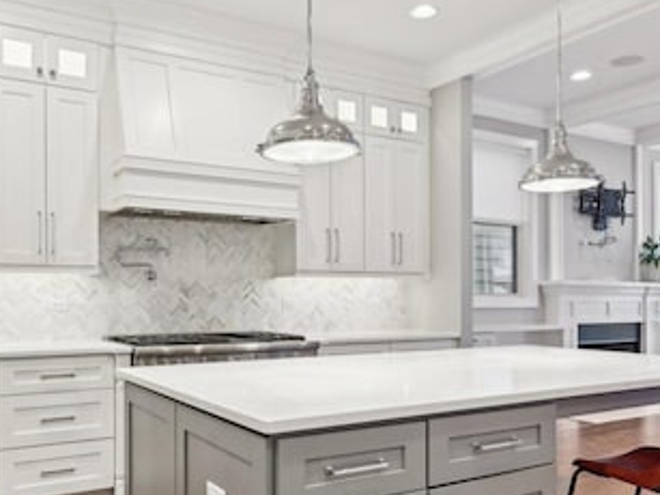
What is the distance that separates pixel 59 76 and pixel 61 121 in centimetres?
26

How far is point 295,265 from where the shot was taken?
4.85 metres

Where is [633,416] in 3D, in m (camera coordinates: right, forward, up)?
(2.83, 6.62, -1.60)

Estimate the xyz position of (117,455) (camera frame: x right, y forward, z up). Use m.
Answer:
(-1.21, 3.73, -1.17)

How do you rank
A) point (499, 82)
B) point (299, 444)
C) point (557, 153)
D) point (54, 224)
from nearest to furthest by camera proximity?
point (299, 444) < point (557, 153) < point (54, 224) < point (499, 82)

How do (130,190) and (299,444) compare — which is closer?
(299,444)

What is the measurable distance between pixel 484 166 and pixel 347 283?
1.91 meters

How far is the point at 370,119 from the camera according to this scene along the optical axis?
17.4ft

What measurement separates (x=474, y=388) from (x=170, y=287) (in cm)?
294

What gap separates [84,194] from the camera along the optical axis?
400 cm

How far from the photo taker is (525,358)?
312 centimetres

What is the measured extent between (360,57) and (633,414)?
4326mm

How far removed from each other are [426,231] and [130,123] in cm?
254

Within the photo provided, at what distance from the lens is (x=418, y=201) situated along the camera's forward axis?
217 inches

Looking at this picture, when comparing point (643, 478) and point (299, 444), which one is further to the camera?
point (643, 478)

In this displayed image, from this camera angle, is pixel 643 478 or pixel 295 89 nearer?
pixel 643 478

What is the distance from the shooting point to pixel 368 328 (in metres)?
5.62

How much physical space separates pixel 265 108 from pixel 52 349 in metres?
2.13

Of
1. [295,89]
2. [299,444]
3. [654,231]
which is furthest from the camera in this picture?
[654,231]

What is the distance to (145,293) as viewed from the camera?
453cm

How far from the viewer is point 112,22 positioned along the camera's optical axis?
164 inches

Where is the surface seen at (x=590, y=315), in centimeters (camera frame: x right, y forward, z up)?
(252, 691, -68)

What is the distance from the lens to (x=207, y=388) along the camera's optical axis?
2.06m
